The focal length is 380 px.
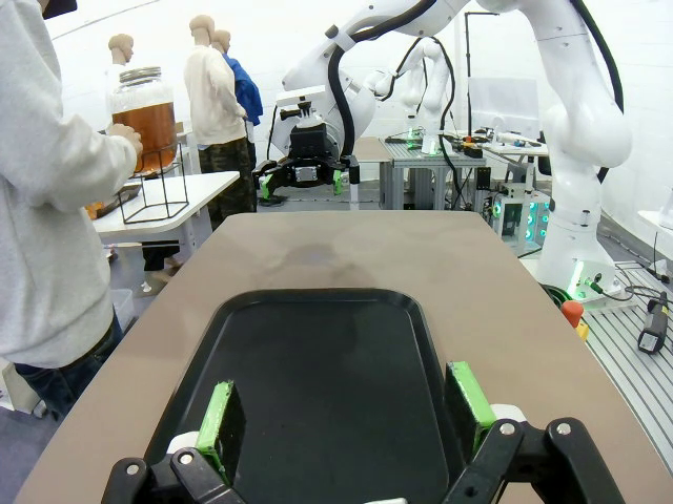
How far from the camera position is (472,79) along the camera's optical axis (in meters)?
2.409

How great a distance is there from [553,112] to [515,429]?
0.777 metres

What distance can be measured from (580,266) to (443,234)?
0.987 ft

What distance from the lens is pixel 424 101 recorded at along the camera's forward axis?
236.6 centimetres

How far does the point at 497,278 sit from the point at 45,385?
0.746 m

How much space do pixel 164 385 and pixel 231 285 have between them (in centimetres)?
22.6

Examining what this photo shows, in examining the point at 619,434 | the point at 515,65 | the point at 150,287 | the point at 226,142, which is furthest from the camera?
the point at 515,65

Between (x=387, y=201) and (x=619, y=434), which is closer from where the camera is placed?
(x=619, y=434)

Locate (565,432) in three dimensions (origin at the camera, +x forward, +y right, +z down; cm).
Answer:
(8.4, 5.9, 4.3)

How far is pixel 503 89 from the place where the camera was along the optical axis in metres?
2.106

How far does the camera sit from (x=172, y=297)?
21.22 inches

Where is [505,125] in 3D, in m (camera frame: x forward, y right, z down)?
(2.233, 1.062, -0.971)

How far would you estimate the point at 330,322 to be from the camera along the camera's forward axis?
1.556 ft

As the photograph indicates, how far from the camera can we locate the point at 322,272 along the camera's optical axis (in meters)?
0.600

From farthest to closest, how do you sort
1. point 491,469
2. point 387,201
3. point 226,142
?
1. point 387,201
2. point 226,142
3. point 491,469

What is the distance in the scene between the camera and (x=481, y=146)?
92.78 inches

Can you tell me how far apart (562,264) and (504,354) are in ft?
1.353

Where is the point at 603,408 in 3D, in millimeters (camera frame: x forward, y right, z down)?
(314, 269, 143)

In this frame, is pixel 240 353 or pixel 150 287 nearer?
pixel 240 353

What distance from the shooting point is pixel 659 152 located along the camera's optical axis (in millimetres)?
2161

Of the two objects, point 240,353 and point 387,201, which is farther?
point 387,201

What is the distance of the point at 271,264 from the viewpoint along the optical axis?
635 millimetres

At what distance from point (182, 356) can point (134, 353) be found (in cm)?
6.9
